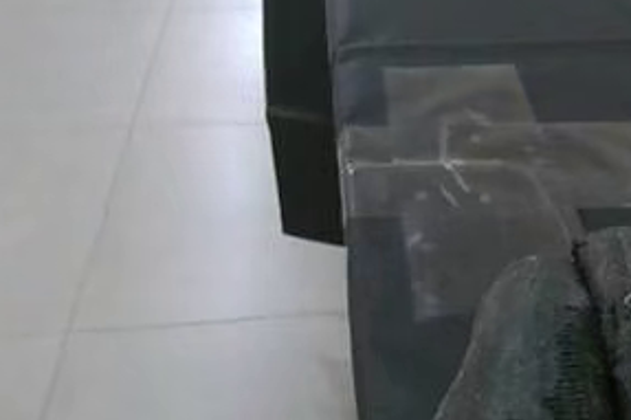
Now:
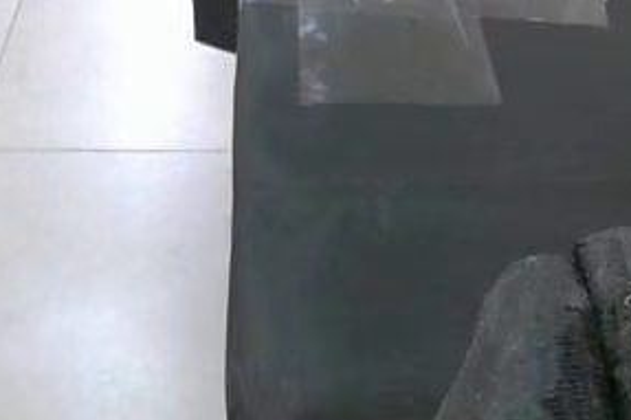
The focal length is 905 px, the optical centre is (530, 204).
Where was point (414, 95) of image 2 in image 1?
hidden
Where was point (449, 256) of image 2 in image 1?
out of view
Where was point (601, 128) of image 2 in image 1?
out of view
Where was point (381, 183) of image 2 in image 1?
hidden
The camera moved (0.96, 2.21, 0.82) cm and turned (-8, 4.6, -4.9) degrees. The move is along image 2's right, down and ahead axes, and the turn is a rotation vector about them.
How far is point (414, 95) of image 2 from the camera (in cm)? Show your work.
Match in image 1: hidden, so can't triangulate
Estimated depth: about 28.4 cm
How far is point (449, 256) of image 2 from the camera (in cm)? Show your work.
Match in image 1: out of view, so can't triangulate
Estimated depth: about 23.6 cm
